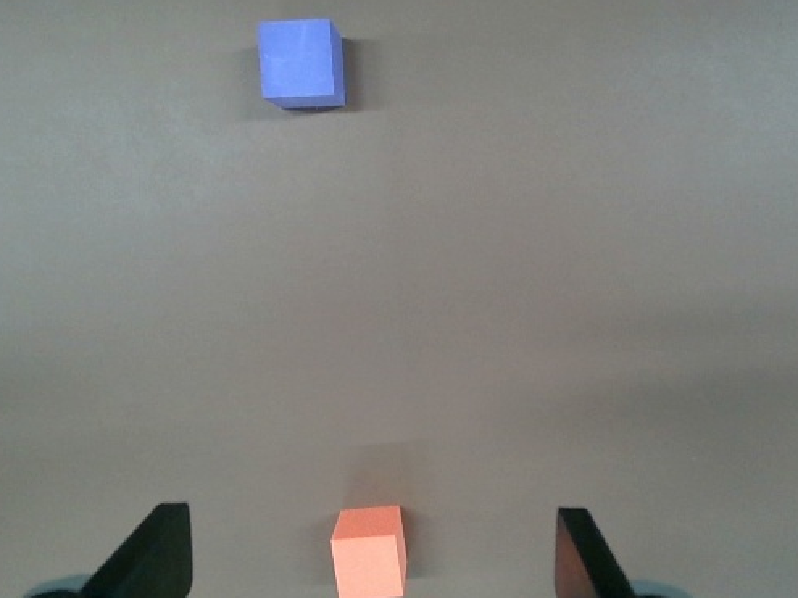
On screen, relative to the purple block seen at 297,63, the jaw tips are lower.
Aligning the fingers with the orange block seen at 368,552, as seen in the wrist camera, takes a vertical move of 8.9 inches down.
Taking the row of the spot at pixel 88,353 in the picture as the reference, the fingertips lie below it.
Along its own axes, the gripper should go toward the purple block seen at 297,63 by 3.4 inches left and 8.1 inches up.
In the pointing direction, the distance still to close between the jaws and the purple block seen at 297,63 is 14.5 inches.
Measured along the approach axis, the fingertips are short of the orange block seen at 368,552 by 15.2 inches.
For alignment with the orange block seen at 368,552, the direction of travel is left.
